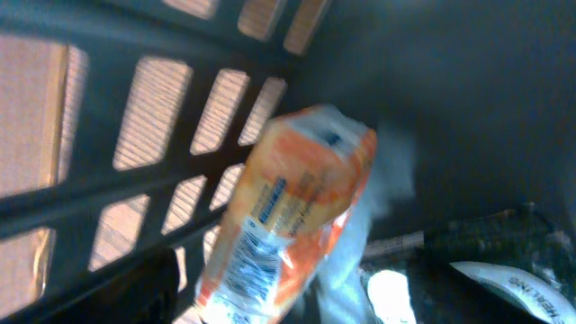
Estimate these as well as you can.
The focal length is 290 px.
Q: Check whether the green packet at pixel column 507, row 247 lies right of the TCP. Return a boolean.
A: true
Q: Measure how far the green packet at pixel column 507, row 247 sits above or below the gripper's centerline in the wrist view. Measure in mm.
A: up by 10 millimetres
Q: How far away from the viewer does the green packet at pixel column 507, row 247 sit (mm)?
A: ~88 millimetres
